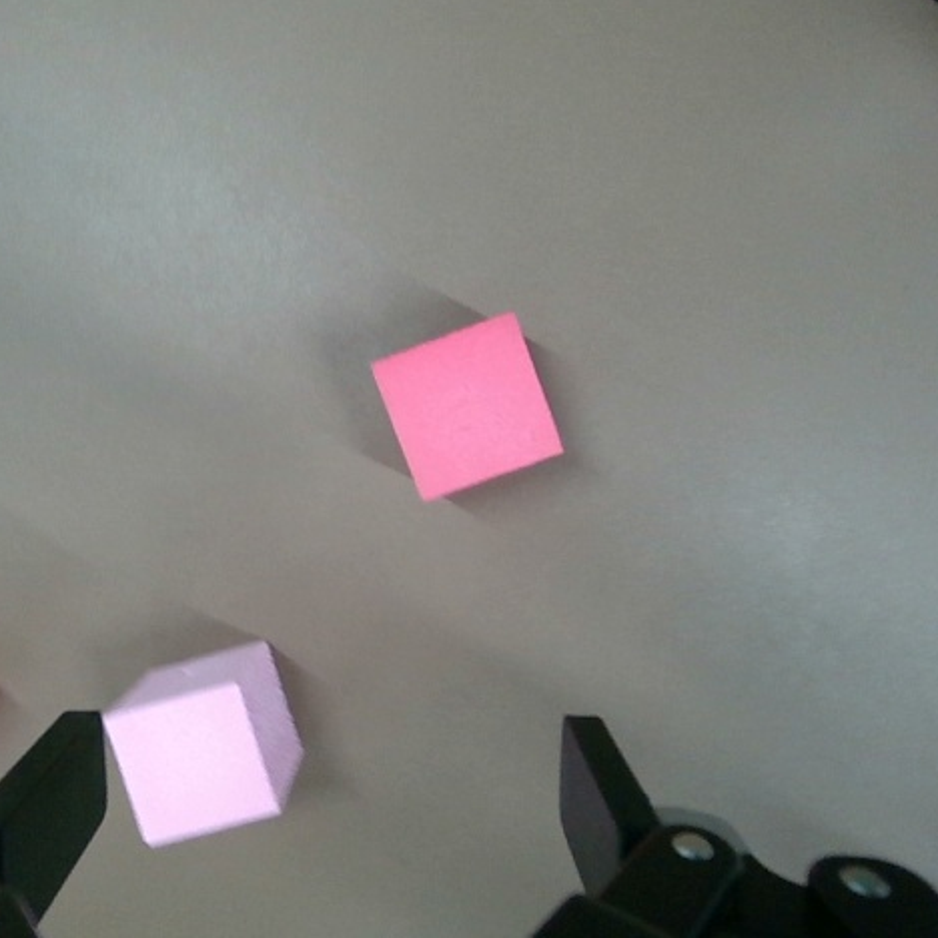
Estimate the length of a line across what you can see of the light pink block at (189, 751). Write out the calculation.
Actual span ≈ 8.1 cm
Edge pixels: (121, 773), (291, 719)
Span in the image = √((291 - 121)² + (773 - 719)²) = 178 px
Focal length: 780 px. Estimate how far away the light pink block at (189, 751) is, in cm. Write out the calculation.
Distance = focal length × actual span / span in the image = 780 × 8.1 / 178 = 35.5 cm
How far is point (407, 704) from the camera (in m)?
0.383
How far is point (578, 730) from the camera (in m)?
0.142
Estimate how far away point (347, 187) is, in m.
0.361
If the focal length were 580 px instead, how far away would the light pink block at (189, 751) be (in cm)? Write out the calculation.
Distance = focal length × actual span / span in the image = 580 × 8.1 / 178 = 26.4 cm
